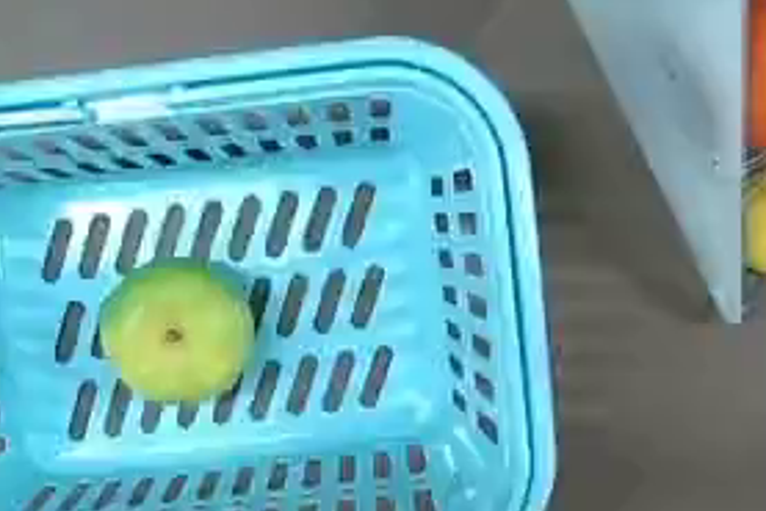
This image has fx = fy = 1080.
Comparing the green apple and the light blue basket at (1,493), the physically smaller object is the green apple.
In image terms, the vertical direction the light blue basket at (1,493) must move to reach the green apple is up.
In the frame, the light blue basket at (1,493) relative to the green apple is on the left.
